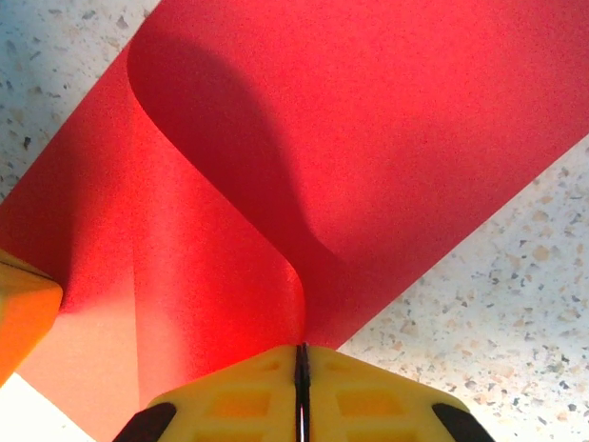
camera range to the spot at pixel [368, 190]: 9.9 centimeters.
the red sheet @ [390, 127] depth: 9.6 centimeters.
the spot at pixel [308, 369]-the spot at pixel [301, 212] closer to camera: The spot at pixel [308, 369].
the spot at pixel [225, 335] z distance from camera: 10.7 centimeters.
Distance (the red sheet @ [390, 127], the spot at pixel [29, 270]): 10.6 centimeters.
depth to the spot at pixel [29, 270]: 10.4 centimeters.
